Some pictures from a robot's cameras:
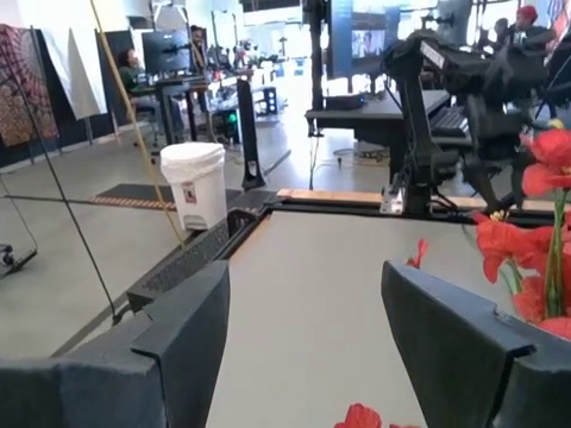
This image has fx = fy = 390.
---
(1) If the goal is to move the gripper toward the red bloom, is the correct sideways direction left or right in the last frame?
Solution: Right.
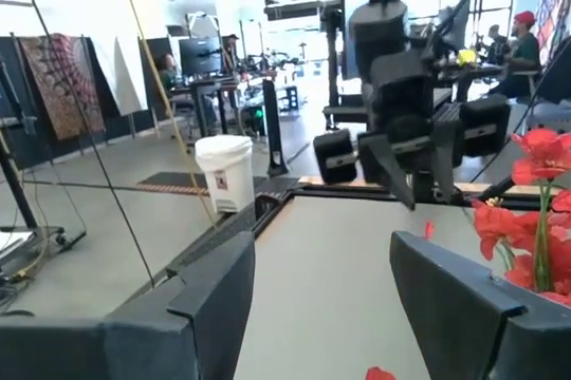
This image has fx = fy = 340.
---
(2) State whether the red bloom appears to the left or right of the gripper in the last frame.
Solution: Right.
